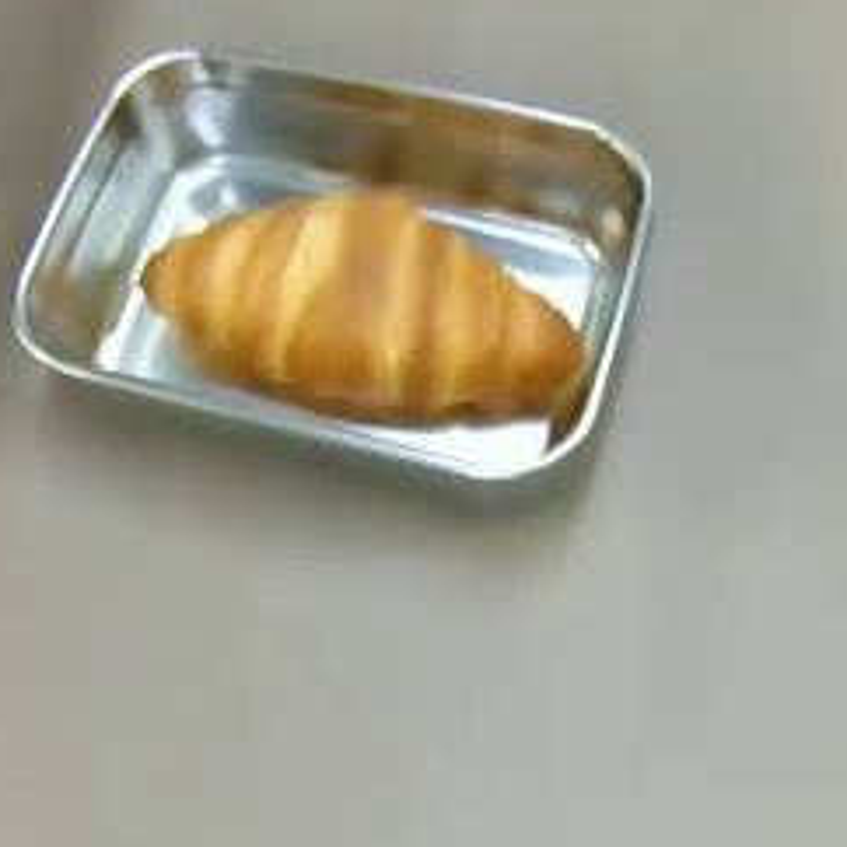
Please tell me the depth of the croissant as seen from the camera.
Answer: Somewhere near 393 millimetres.
wondering how long the croissant is
Answer: It comes to about 132 millimetres.
Please work out how wide the croissant is.
Answer: Around 75 millimetres, I'd say.
